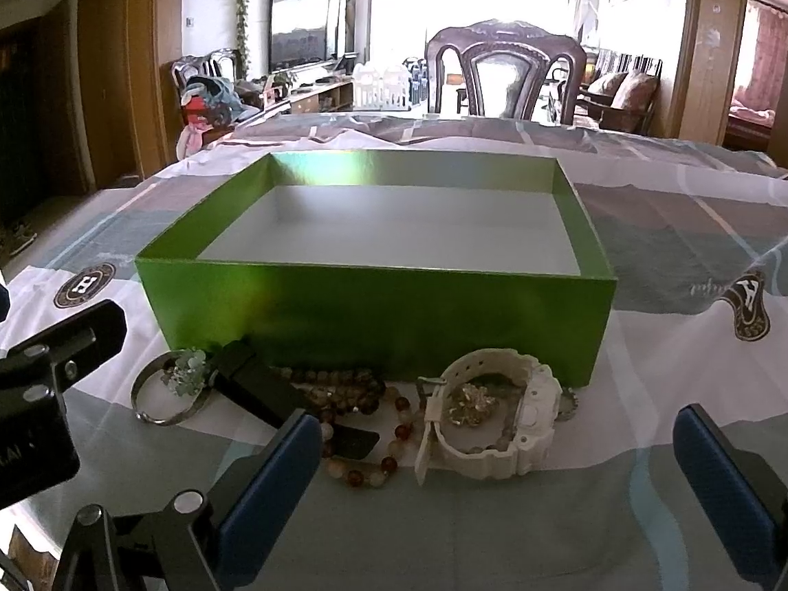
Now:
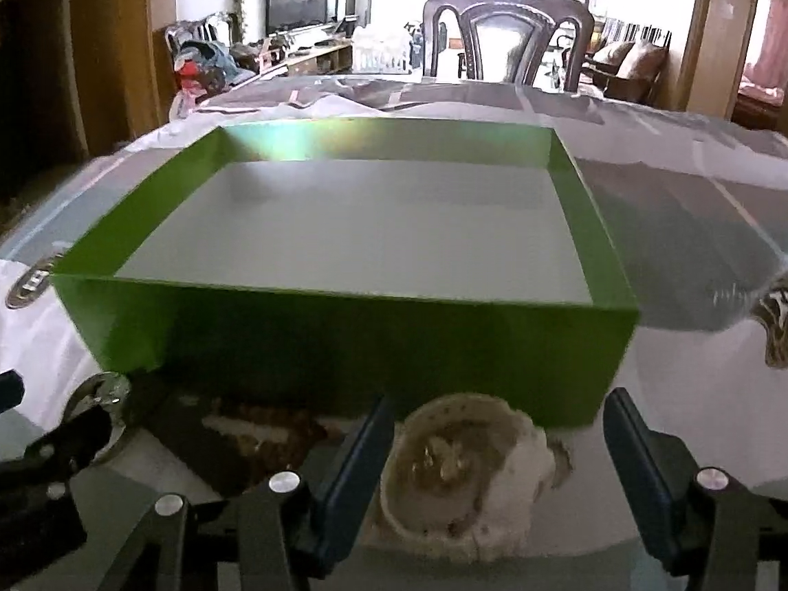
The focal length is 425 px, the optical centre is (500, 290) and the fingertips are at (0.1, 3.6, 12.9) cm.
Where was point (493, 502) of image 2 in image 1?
[524, 418]
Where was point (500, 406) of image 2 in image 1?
[512, 354]
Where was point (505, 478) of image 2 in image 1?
[530, 399]
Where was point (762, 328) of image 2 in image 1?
[730, 307]
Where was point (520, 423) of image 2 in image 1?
[529, 364]
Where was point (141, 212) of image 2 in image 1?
[204, 224]
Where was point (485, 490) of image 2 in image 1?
[515, 410]
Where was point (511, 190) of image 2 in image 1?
[518, 211]
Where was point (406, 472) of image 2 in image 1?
[447, 413]
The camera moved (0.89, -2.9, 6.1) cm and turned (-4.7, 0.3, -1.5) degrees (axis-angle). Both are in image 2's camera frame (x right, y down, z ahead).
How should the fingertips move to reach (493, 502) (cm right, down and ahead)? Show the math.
Match in image 1: (524, 418)
Lens distortion: too large to triangulate
Estimated depth: about 13.0 cm
Right of the camera: about -0.2 cm
Down from the camera: about 7.2 cm
Offset = (right, down, depth) - fingertips = (-0.2, 7.2, 13.0) - (0.1, 3.6, 12.9) = (-0.3, 3.6, 0.1) cm
Between the fingers? no
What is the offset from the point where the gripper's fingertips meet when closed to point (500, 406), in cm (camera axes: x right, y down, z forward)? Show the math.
Match in image 1: (512, 354)
Lens distortion: small
With the camera's turn undone = (512, 354) rotated by (4.7, -0.3, 1.5) degrees = (508, 319)
Disparity in y = 319 - 406 = -87 px
Pixels from centre = 319 - 290 = 29 px
Depth = (focal length * move down - pixels from centre * move ahead) / disparity = (425 * (-2.9) - 29 * 6.1) / (-87) = (-1232.5 - 176.9) / (-87) = -1409.4 / (-87) = 16.2 cm
Right of the camera: about 0.0 cm
Down from the camera: about 4.6 cm
Offset = (right, down, depth) - fingertips = (0.0, 4.6, 16.2) - (0.1, 3.6, 12.9) = (-0.1, 1.0, 3.3) cm
Between the fingers? no
